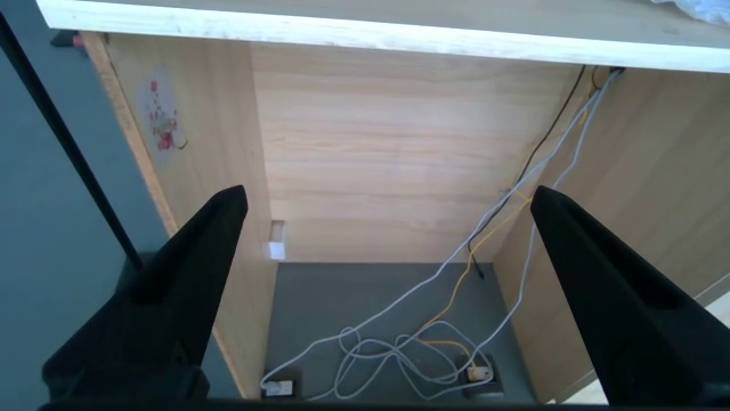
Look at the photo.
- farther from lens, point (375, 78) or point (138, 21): Point (375, 78).
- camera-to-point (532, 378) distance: 1084 millimetres.
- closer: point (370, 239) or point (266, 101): Point (266, 101).
